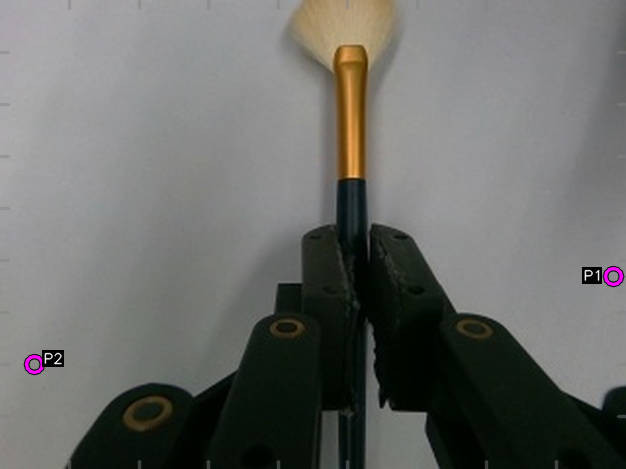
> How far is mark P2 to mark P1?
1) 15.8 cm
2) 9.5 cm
1
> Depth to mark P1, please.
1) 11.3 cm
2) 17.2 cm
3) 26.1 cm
1
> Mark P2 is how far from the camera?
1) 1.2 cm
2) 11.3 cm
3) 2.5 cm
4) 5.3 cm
2
